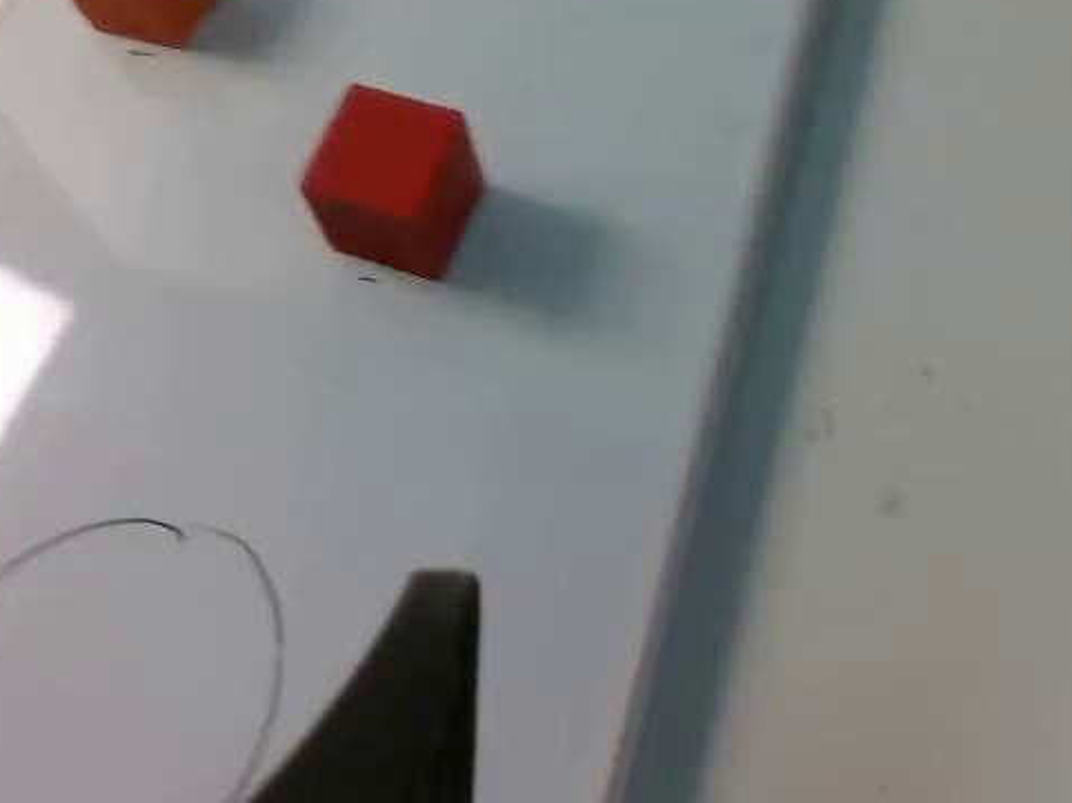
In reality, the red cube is 68 millimeters wide.
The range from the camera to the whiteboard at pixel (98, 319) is 556 millimeters.
